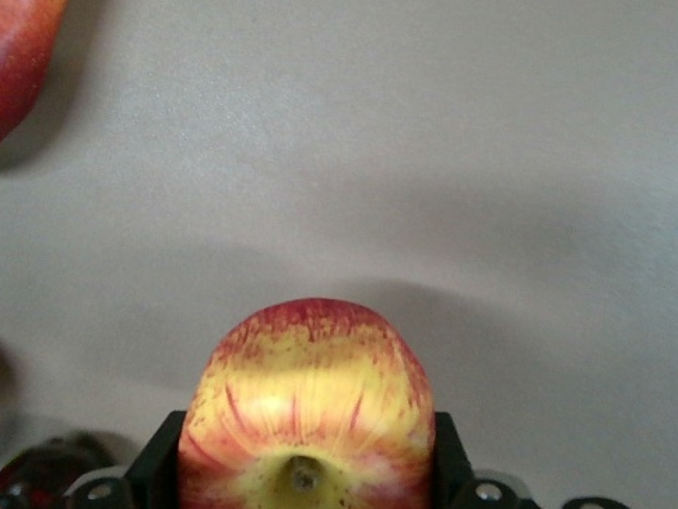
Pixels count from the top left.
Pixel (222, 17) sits 220 mm from the camera.
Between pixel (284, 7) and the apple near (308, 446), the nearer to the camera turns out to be the apple near (308, 446).
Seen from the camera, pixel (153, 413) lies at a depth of 248 mm.
